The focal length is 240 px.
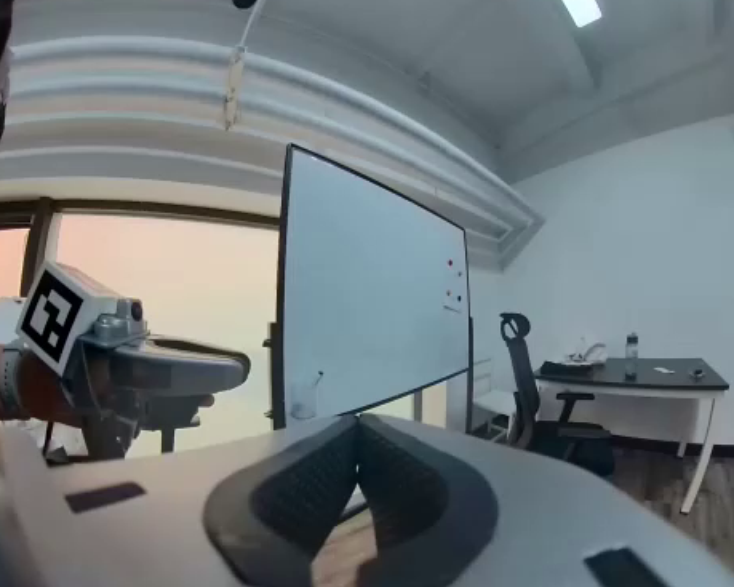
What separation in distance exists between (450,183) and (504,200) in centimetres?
58.1

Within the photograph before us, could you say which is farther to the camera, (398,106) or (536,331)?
(536,331)

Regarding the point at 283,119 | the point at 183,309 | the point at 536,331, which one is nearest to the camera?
the point at 283,119

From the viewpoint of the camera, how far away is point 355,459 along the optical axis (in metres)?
0.093

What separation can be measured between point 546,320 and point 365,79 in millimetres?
2497

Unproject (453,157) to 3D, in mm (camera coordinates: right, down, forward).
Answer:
(474, -748, 1193)

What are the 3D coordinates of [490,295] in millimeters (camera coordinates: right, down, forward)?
(1231, 12, 2267)

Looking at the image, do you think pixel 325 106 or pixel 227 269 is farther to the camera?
pixel 227 269

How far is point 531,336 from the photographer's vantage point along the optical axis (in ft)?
6.654

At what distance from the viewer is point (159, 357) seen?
0.447 ft

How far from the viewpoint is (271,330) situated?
62.5 cm

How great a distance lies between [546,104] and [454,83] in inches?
42.28

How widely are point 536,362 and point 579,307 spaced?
0.638 metres

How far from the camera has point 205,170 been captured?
952 mm

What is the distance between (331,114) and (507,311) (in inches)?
90.19

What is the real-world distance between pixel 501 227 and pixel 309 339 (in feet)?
7.529

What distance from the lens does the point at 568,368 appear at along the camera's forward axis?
134.0 centimetres

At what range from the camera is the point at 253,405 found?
4.274 feet

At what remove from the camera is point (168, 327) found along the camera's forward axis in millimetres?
1079

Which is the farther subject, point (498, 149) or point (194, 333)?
point (498, 149)

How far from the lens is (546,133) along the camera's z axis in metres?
1.871

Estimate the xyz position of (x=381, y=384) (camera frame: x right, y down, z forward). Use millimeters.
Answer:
(56, 351, 892)

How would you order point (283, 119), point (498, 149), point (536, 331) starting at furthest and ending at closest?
1. point (498, 149)
2. point (536, 331)
3. point (283, 119)
